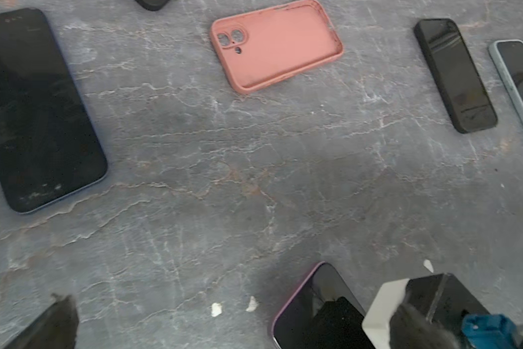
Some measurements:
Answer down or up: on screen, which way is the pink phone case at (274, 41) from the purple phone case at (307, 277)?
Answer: Up
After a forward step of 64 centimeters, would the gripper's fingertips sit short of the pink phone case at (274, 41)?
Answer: Nope
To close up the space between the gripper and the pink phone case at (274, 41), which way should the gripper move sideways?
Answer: Right
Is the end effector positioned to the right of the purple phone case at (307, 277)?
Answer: Nope
